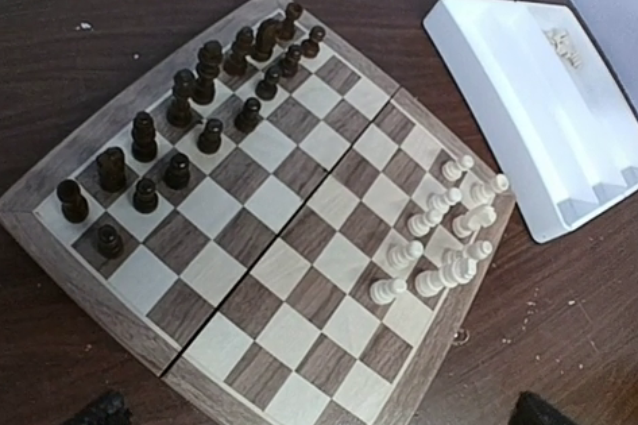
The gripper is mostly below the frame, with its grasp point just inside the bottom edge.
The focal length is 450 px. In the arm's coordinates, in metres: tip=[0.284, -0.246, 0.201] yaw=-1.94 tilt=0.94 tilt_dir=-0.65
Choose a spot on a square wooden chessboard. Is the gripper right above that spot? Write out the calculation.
Square wooden chessboard: at (234, 290)
Going straight down, the gripper lands at: (218, 404)
Gap right in the image ≈ 0.005 m
Gap up in the image ≈ 0.067 m
Image right, in the arm's axes = (cos(yaw), sin(yaw)) = (cos(-1.94), sin(-1.94)) = (-0.361, -0.933)
Image up, in the arm's axes = (-sin(yaw), cos(yaw)) = (0.933, -0.361)
Move = gap right × image right + gap up × image up = 0.005 × (-0.361, -0.933) + 0.067 × (0.933, -0.361) = (0.061, -0.029) m
New position = tip + move = (0.284, -0.246) + (0.061, -0.029) = (0.345, -0.275) m
Distance to move = √(0.061² + (-0.029)²) = 0.068 m
Lined up (within 0.02 m)? 0.068 ≥ 0.02, so no
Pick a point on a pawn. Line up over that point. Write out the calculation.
Pawn: at (76, 208)
Going straight down, the gripper lands at: (218, 404)
Gap right in the image ≈ -0.094 m
Gap up in the image ≈ 0.099 m
Image right, in the arm's axes = (cos(yaw), sin(yaw)) = (cos(-1.94), sin(-1.94)) = (-0.361, -0.933)
Image up, in the arm's axes = (-sin(yaw), cos(yaw)) = (0.933, -0.361)
Move = gap right × image right + gap up × image up = -0.094 × (-0.361, -0.933) + 0.099 × (0.933, -0.361) = (0.126, 0.052) m
New position = tip + move = (0.284, -0.246) + (0.126, 0.052) = (0.410, -0.194) m
Distance to move = √(0.126² + 0.052²) = 0.136 m
Lined up already (within 0.02 m)? 0.136 ≥ 0.02, so no
